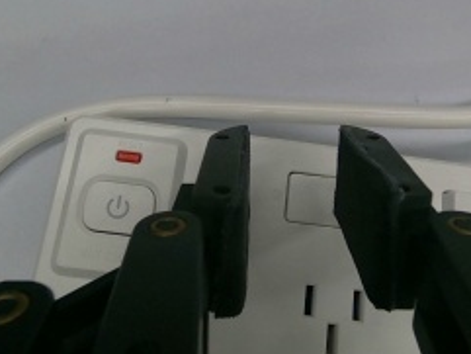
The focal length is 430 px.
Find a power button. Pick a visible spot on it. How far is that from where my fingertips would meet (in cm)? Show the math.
Where the fingertips would meet: pixel (303, 166), depth ≈ 11.2 cm
Power button: pixel (120, 202), depth ≈ 11.0 cm
Ahead = object depth - fingertip depth = 11.0 - 11.2 = -0.2 cm
Right of the fingertips ≈ -4.8 cm
Down from the fingertips ≈ 0.9 cm
Straight-line distance = √(ahead² + right² + down²) = √((-0.2)² + (-4.8)² + 0.9²) = 4.9 cm
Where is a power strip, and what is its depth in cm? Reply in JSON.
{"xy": [309, 341], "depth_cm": 10.7}
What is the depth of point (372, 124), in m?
0.13
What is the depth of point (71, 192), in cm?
11.1
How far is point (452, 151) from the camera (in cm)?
14.9
